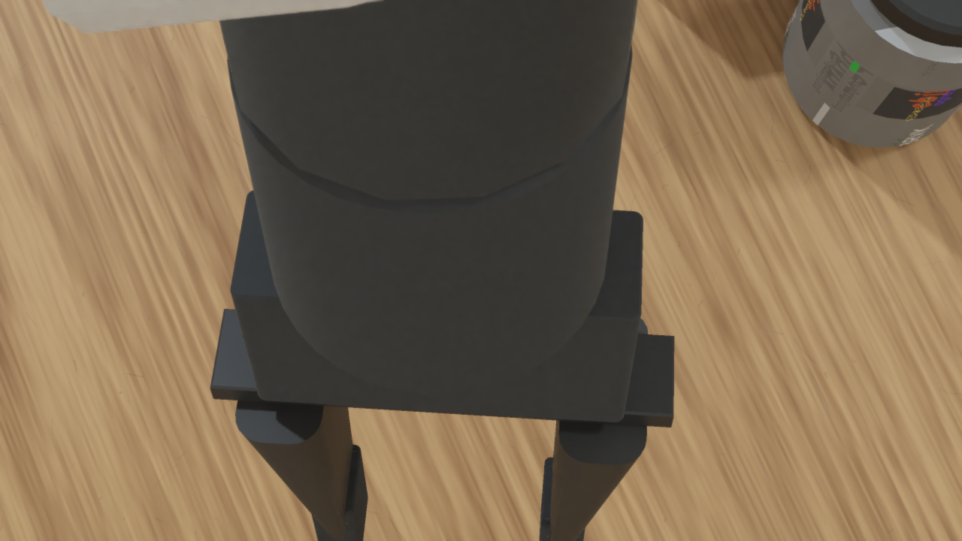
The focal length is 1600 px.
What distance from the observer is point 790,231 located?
62.3 centimetres

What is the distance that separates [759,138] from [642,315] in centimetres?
8.5

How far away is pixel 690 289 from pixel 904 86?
118mm

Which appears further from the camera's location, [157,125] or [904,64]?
[157,125]

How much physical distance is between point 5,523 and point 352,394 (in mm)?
325

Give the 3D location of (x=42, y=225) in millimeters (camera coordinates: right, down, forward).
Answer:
(-172, -18, 625)

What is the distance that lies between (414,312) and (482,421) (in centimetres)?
35.8

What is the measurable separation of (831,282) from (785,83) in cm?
8.2

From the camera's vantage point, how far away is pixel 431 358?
0.268 m

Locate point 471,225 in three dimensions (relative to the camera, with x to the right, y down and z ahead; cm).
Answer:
(-0.1, -0.7, 23.4)

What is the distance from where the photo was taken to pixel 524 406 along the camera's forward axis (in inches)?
12.78

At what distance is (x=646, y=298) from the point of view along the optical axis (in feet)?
2.028

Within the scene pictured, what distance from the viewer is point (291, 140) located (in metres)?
0.225

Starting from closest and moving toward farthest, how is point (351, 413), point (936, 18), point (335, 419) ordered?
point (335, 419) < point (936, 18) < point (351, 413)

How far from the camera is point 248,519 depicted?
603 millimetres

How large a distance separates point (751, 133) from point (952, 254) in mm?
91

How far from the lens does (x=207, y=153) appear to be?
630 mm

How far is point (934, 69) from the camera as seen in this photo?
1.736 feet

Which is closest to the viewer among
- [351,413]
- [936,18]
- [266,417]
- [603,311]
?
[603,311]

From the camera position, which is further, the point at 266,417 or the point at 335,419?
the point at 335,419

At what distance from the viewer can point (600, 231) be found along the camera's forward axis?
266 millimetres

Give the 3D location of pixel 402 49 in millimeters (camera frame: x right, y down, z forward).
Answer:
(-10, -28, 199)
